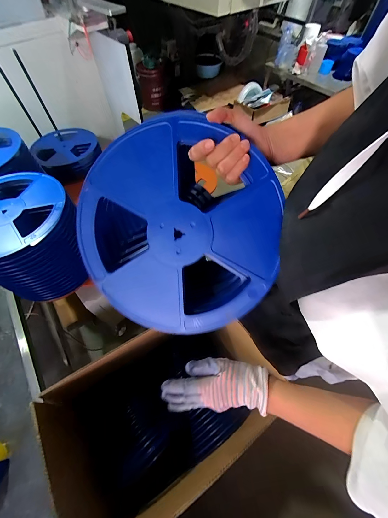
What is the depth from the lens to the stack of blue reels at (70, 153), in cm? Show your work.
Opposite edges: (30, 150), (101, 150)
Actual size across the view ≈ 37.3 cm
Size in pixels = 101 − 30 = 71 px
Focal length ≈ 220 px
Depth = focal length × actual size ÷ size in pixels = 220 × 37.3 ÷ 71 = 115.6 cm
